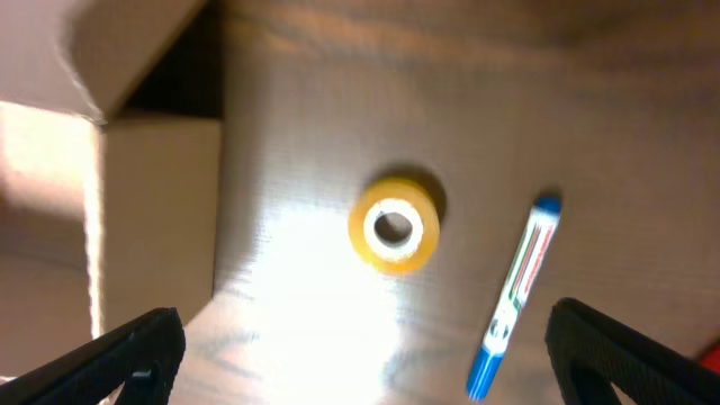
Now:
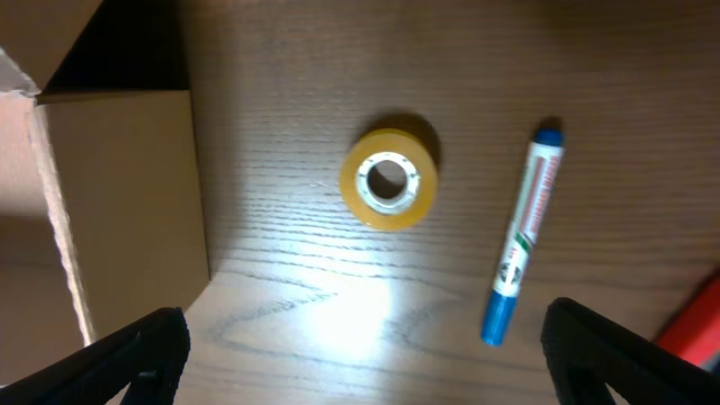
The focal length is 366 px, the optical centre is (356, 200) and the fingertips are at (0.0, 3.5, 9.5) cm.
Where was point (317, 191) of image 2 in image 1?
[326, 227]
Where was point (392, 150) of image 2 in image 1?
[400, 198]
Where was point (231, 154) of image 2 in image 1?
[251, 182]
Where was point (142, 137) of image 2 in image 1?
[176, 163]
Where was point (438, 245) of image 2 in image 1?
[434, 294]
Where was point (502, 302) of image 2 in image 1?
[489, 358]
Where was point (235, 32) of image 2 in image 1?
[271, 75]
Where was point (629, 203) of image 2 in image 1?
[620, 275]
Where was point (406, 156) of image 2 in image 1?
[413, 206]
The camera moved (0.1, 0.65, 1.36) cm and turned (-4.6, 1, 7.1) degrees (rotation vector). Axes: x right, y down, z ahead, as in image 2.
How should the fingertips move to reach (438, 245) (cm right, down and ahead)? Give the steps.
In image 1: (434, 294)
Lens distortion: small
Without the rotation = (434, 294) rotated by (4.6, -1, -7.1) degrees = (435, 253)
Disparity in y = 253 - 245 = 8 px, too small to triangulate
Depth ≈ 23.1 cm
Right of the camera = (x - centre x) · depth / focal length = (438 - 356) · 23.1 / 366 = 5.2 cm
Down from the camera = (y - centre y) · depth / focal length = (245 - 200) · 23.1 / 366 = 2.8 cm
Offset = (right, down, depth) - fingertips = (5.2, 2.8, 23.1) - (0.0, 3.5, 9.5) = (5.2, -0.7, 13.6) cm
Would the fingertips close on that exact spot? no
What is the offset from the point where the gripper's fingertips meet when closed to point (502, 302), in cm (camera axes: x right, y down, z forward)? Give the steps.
In image 1: (489, 358)
Lens distortion: small
Without the rotation = (489, 358) rotated by (4.6, -1, -7.1) degrees = (494, 307)
Disparity in x = 494 - 502 = -8 px, too small to triangulate
Depth ≈ 22.5 cm
Right of the camera = (x - centre x) · depth / focal length = (502 - 356) · 22.5 / 366 = 9.0 cm
Down from the camera = (y - centre y) · depth / focal length = (302 - 200) · 22.5 / 366 = 6.3 cm
Offset = (right, down, depth) - fingertips = (9.0, 6.3, 22.5) - (0.0, 3.5, 9.5) = (9.0, 2.8, 13.0) cm
Would the fingertips close on that exact spot? no
